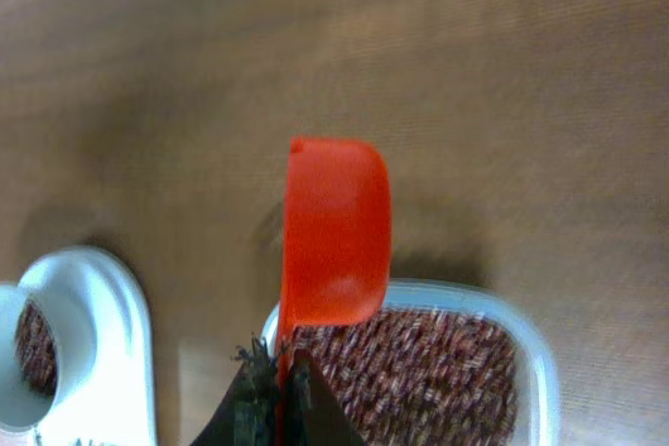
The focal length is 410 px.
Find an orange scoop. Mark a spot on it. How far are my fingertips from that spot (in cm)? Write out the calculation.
Where the fingertips would meet: pixel (285, 368), depth ≈ 9.5 cm
Orange scoop: pixel (336, 193), depth ≈ 10.0 cm
Forward = object depth - fingertip depth = 10.0 - 9.5 = 0.5 cm
Right of the fingertips ≈ 1.2 cm
Down from the fingertips ≈ -4.1 cm
Distance = sqrt(forward^2 + right^2 + down^2) = sqrt(0.5^2 + 1.2^2 + (-4.1)^2) = 4.3 cm
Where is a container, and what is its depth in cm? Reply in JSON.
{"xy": [409, 295], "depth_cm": 22.8}
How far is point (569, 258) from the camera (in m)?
0.260
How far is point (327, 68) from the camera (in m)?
0.321
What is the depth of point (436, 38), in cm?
29.2
